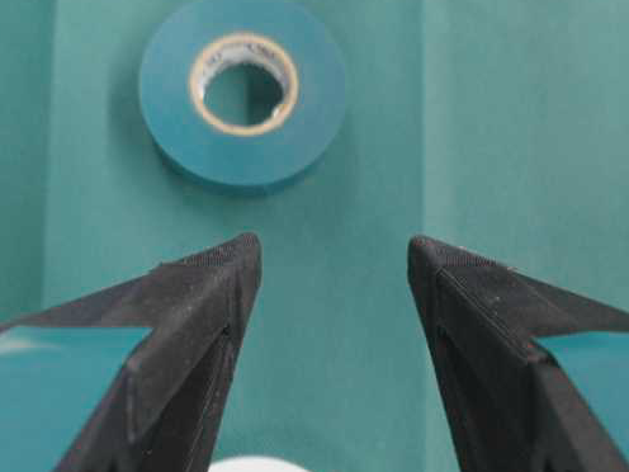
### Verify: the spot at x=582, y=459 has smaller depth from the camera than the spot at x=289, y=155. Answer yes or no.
yes

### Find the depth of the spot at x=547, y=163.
302 millimetres

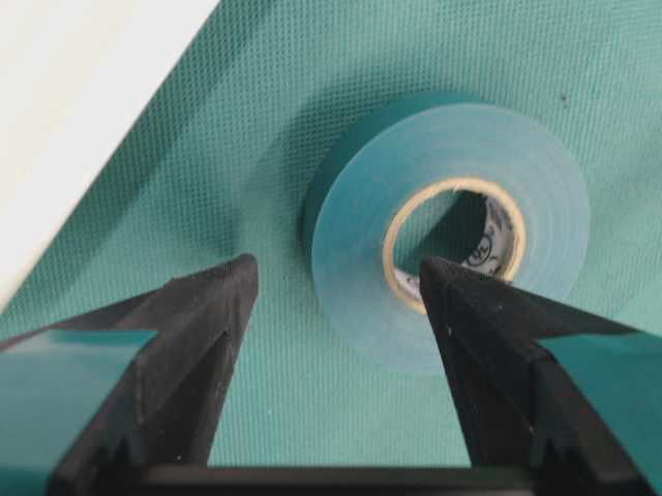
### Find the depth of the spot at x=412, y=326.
171 millimetres

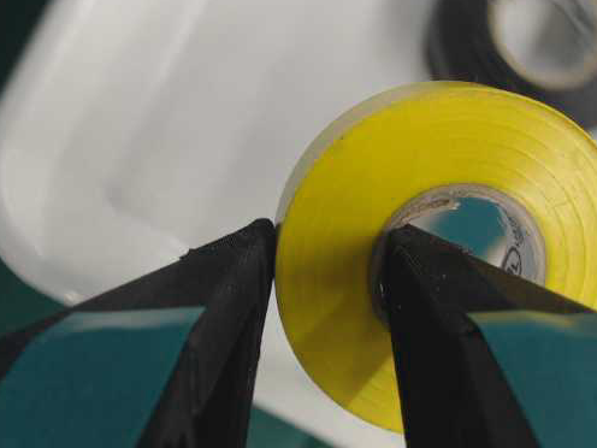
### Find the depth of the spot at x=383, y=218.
138 millimetres

